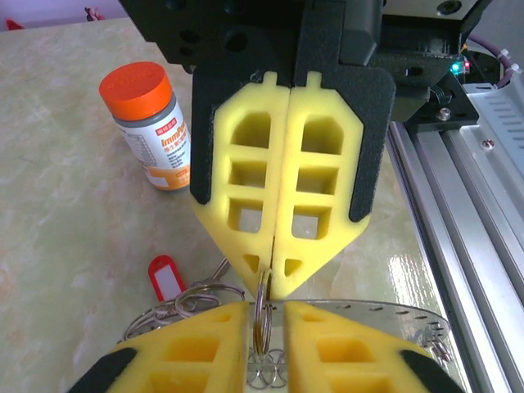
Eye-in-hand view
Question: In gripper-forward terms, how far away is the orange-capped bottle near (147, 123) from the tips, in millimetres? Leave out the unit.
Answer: 170

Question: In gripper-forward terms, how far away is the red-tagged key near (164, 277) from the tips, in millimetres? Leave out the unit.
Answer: 122

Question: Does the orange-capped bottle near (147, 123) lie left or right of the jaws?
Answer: left

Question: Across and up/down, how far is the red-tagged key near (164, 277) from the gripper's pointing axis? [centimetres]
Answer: left: 8.2 and down: 10.9

